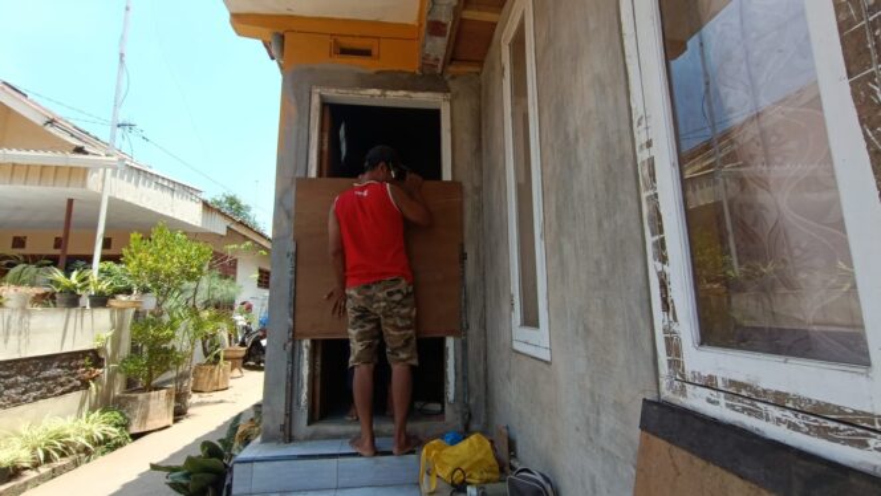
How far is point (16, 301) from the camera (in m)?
4.266
